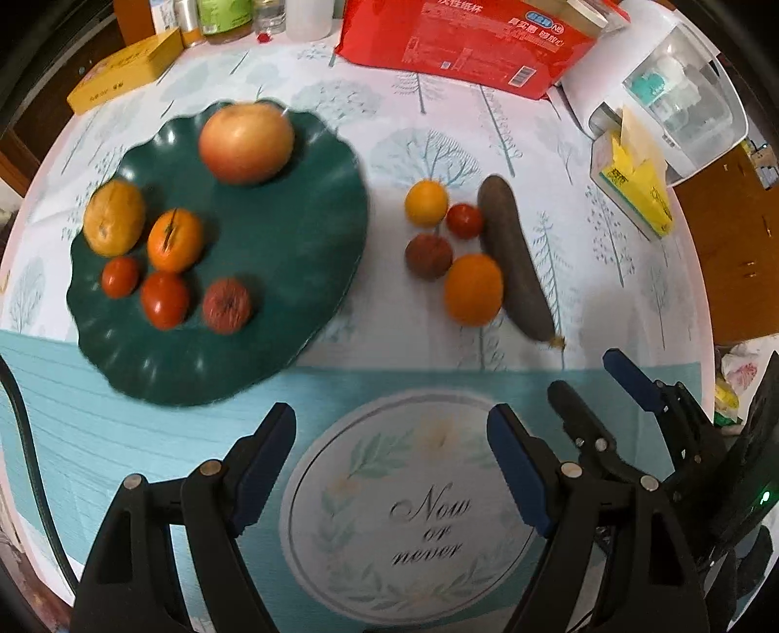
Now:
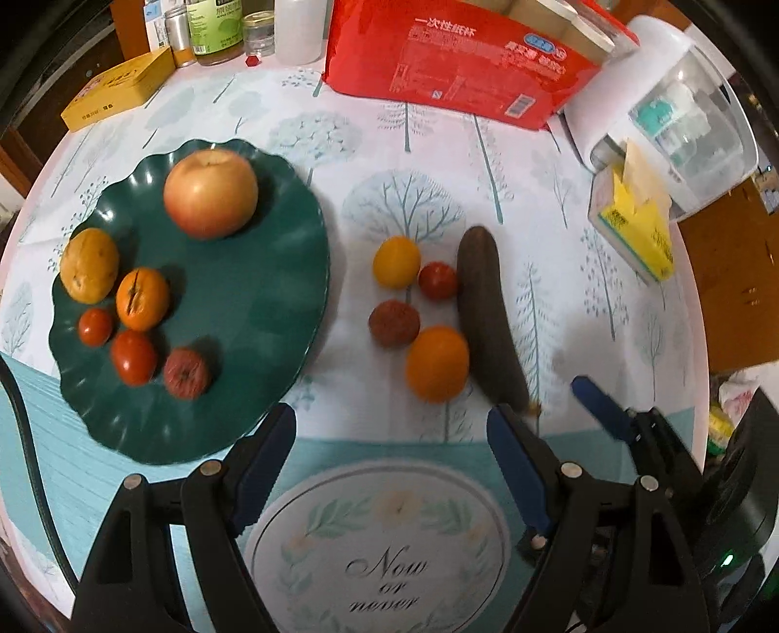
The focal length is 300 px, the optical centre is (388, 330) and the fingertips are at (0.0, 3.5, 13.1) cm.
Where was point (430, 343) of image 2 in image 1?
[465, 269]
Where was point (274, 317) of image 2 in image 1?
[315, 251]
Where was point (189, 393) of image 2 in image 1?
[231, 323]
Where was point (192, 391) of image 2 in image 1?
[234, 321]
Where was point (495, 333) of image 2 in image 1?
[520, 266]
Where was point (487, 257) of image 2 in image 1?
[506, 200]
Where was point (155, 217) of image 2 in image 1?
[185, 169]
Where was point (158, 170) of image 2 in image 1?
[181, 132]
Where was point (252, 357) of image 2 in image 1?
[294, 289]
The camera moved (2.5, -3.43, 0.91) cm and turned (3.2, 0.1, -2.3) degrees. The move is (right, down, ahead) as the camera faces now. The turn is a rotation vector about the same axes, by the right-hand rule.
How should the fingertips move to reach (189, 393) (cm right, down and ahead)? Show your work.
In image 1: (231, 323)
Lens distortion: too large to triangulate
Estimated depth ≈ 14.3 cm
Right of the camera ≈ -11.5 cm
Down from the camera ≈ 3.6 cm
Offset = (right, down, depth) - fingertips = (-11.5, 3.6, 14.3) - (0.0, 3.5, 13.1) = (-11.5, 0.1, 1.2) cm
Would the fingertips close on that exact spot? no
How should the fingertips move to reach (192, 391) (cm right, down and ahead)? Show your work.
In image 1: (234, 321)
Lens distortion: too large to triangulate
Estimated depth ≈ 14.4 cm
Right of the camera ≈ -11.3 cm
Down from the camera ≈ 3.6 cm
Offset = (right, down, depth) - fingertips = (-11.3, 3.6, 14.4) - (0.0, 3.5, 13.1) = (-11.3, 0.1, 1.3) cm
Would the fingertips close on that exact spot? no
